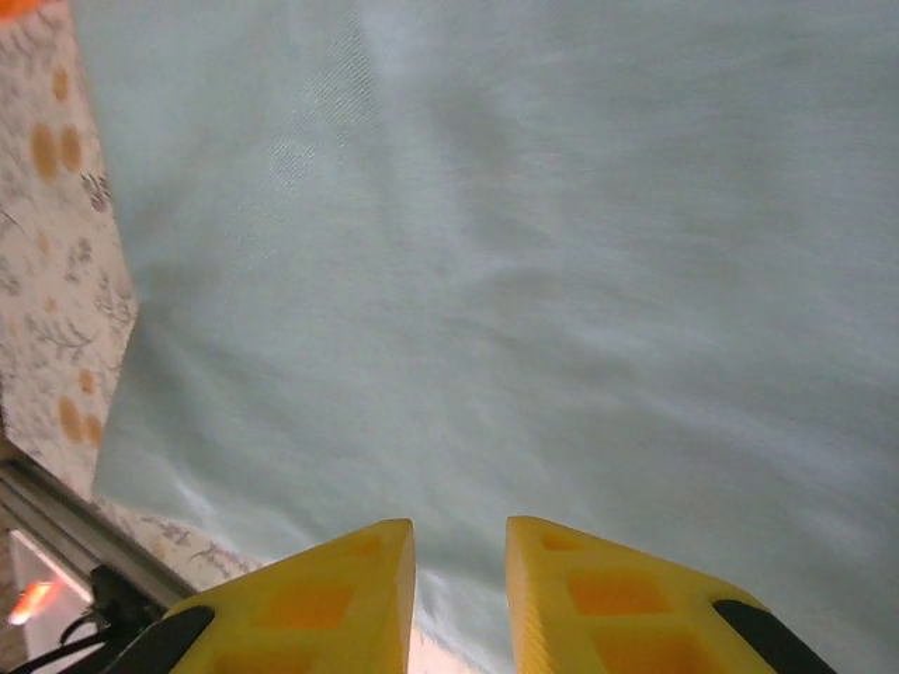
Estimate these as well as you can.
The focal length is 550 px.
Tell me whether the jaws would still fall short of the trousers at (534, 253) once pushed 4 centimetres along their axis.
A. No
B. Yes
B. Yes
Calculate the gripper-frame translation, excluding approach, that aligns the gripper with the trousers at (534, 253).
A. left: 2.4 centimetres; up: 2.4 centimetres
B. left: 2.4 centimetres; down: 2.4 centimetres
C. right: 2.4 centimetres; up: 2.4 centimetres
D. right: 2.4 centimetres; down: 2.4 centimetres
C. right: 2.4 centimetres; up: 2.4 centimetres
